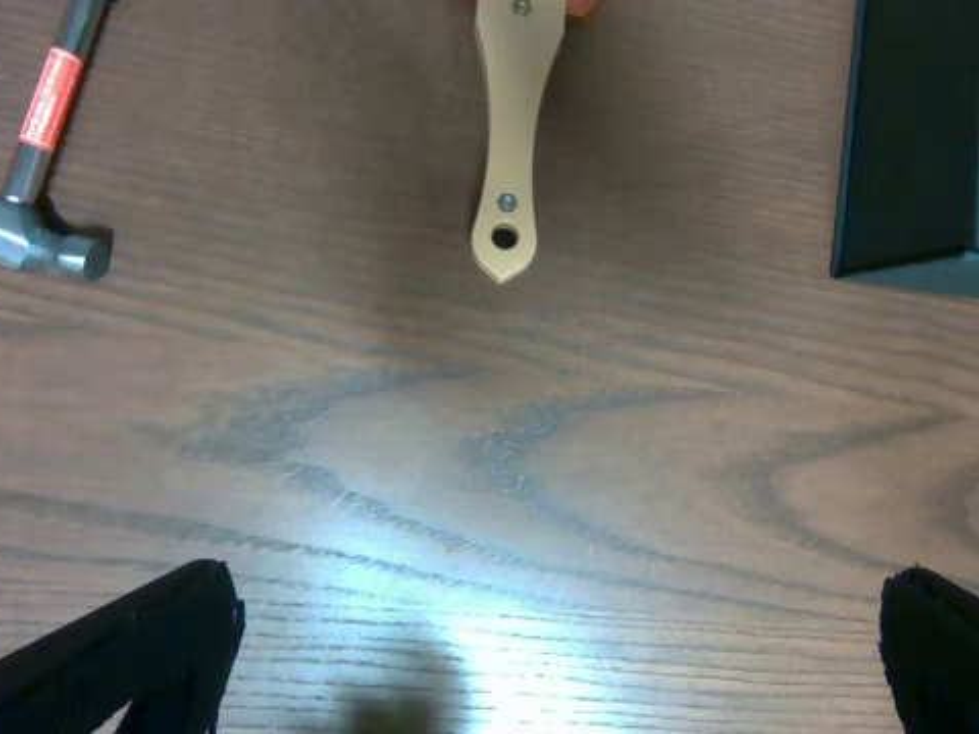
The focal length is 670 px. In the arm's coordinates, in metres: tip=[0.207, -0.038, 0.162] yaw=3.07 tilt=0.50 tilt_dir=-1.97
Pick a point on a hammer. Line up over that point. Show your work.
Hammer: at (11, 235)
Where the gripper would land: (485, 458)
Error right in the picture ≈ -0.164 m
Error up in the picture ≈ 0.080 m
Picture right, in the arm's axes = (cos(yaw), sin(yaw)) = (cos(3.07), sin(3.07)) = (-0.997, 0.072)
Picture up, in the arm's axes = (-sin(yaw), cos(yaw)) = (-0.072, -0.997)
Move = error right × picture right + error up × picture up = -0.164 × (-0.997, 0.072) + 0.080 × (-0.072, -0.997) = (0.158, -0.092) m
Goal = tip + move = (0.207, -0.038) + (0.158, -0.092) = (0.365, -0.130) m
Distance to move = √(0.158² + (-0.092)²) = 0.183 m
Lined up to begin with (within 0.02 m)? 0.183 ≥ 0.02, so no
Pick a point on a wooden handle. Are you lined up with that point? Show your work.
Wooden handle: at (504, 225)
Where the gripper would land: (485, 458)
Error right in the picture ≈ 0.006 m
Error up in the picture ≈ 0.091 m
Picture right, in the arm's axes = (cos(yaw), sin(yaw)) = (cos(3.07), sin(3.07)) = (-0.997, 0.072)
Picture up, in the arm's axes = (-sin(yaw), cos(yaw)) = (-0.072, -0.997)
Move = error right × picture right + error up × picture up = 0.006 × (-0.997, 0.072) + 0.091 × (-0.072, -0.997) = (-0.013, -0.090) m
Goal = tip + move = (0.207, -0.038) + (-0.013, -0.090) = (0.194, -0.128) m
Distance to move = √((-0.013)² + (-0.090)²) = 0.091 m
Lined up (within 0.02 m)? 0.091 ≥ 0.02, so no
